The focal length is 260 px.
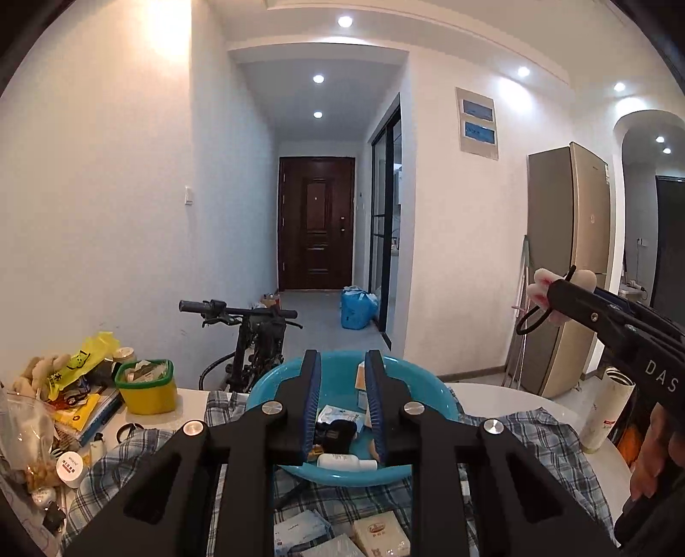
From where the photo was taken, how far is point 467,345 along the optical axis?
1742mm

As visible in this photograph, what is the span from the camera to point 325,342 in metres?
2.495

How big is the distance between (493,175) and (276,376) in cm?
177.0

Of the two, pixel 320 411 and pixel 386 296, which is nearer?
pixel 320 411

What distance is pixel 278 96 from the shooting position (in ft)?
6.837

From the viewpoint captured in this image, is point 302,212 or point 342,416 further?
point 302,212

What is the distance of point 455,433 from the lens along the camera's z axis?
6.3 cm

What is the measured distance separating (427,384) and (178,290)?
1158mm

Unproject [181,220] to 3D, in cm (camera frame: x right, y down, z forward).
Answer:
(-78.4, -33.4, 108.0)

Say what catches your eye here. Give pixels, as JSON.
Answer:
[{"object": "checked cloth", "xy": [128, 453]}, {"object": "blue plastic basin", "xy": [274, 390]}]

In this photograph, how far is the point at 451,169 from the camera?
4.670ft

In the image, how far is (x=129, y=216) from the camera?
681 millimetres

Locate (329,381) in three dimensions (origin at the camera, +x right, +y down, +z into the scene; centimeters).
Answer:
(-2.6, 19.4, 53.6)

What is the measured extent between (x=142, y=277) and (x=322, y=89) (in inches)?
90.33

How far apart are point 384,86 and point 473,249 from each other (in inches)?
65.48

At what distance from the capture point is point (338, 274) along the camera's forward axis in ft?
13.969

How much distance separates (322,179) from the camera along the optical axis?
3861mm

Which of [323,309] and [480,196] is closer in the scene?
[480,196]
